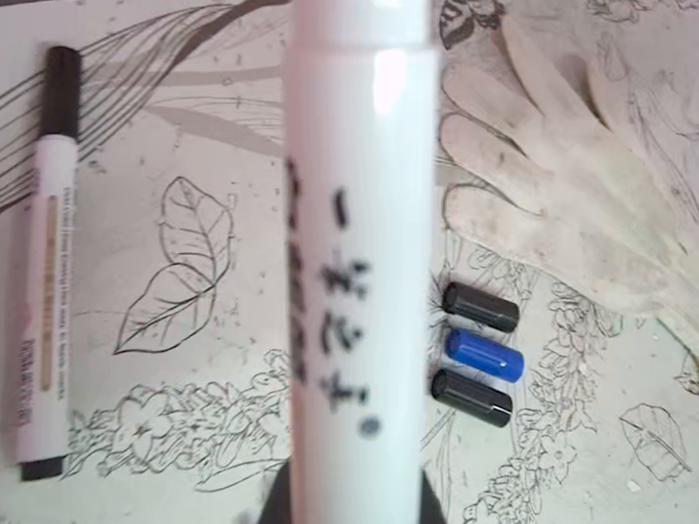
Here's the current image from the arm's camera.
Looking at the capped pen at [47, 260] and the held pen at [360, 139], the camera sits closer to the held pen.
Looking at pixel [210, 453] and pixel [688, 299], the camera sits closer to pixel [210, 453].
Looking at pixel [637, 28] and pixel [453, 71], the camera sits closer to pixel [453, 71].
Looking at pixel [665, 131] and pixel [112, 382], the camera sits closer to pixel [112, 382].
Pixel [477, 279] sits 0.274 meters from the camera.
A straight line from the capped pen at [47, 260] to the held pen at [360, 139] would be 0.175 meters long.
